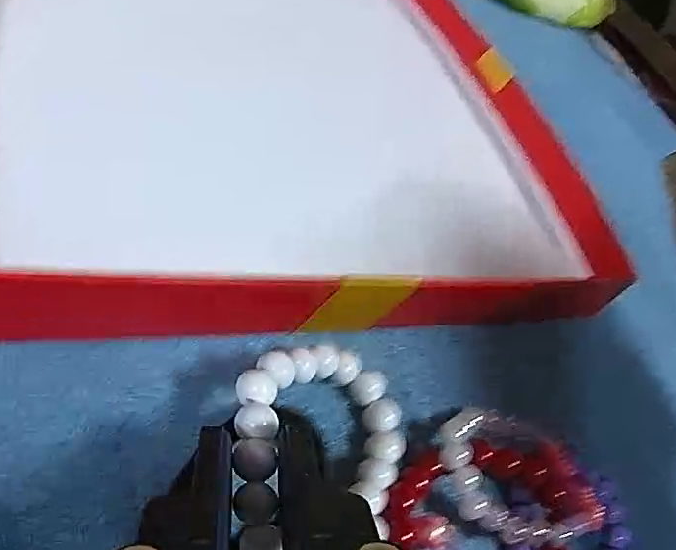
Checking: how far is point (133, 377) from my camera right now? No need to be exact. Tell me briefly.
The camera sees point (133, 377) at a depth of 14 cm.
Distance of point (477, 452) from the lens? No need to be exact. Tell me briefly.
The depth at point (477, 452) is 17 cm.
Find the distance between point (274, 375) and the camera. No need to be exact. Tell me briefly.
Along the camera's viewing axis, point (274, 375) is 15 cm out.
Compare point (51, 447) with point (379, 241): which one is closer to the camera? Answer in a sentence.
Of point (51, 447) and point (379, 241), nearest the camera position is point (51, 447).
From point (51, 447), how far is point (379, 241)? No need to be exact. Answer in a sentence.
Point (379, 241) lies at a distance from point (51, 447) of about 13 cm.
Camera distance of point (488, 392)? No need to be exact. Tell me briefly.
The camera sees point (488, 392) at a depth of 20 cm.
Depth to point (87, 105), please. No need to be exact. Tell me briefly.
The camera sees point (87, 105) at a depth of 19 cm.
